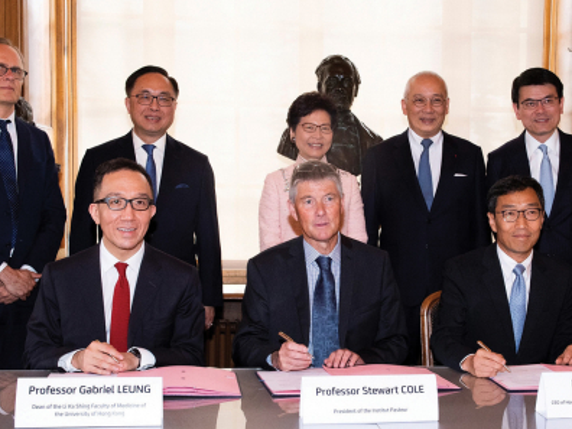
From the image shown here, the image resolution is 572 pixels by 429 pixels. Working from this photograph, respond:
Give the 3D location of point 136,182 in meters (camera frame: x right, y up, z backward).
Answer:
(-0.42, 0.09, -2.16)

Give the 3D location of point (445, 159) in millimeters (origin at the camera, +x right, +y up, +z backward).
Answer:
(672, 231, -3160)

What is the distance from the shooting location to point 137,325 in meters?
2.11

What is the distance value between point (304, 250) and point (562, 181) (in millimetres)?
1348

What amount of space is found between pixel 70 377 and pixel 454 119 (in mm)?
3480

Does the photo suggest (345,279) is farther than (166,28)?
No

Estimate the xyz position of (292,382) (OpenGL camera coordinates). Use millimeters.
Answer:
(16, -388, -1761)

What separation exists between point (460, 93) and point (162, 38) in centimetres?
179

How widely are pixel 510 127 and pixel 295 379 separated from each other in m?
3.19

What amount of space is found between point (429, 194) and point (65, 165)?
226 cm

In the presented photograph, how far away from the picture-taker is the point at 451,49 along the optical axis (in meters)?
4.54

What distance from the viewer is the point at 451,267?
2.30m

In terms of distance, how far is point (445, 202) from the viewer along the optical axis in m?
3.11

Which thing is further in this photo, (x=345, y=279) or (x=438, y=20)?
(x=438, y=20)

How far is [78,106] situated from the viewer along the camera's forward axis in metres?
4.46

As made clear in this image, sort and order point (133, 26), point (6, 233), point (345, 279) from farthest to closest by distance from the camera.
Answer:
point (133, 26)
point (6, 233)
point (345, 279)

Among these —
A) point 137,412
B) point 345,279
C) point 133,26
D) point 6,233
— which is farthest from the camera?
point 133,26

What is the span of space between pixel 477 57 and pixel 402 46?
46cm

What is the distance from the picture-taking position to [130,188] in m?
2.15

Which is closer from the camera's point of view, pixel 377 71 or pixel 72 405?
pixel 72 405

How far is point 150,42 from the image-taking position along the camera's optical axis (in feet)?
14.6

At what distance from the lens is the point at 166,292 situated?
214 centimetres

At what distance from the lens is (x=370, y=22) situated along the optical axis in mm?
4525
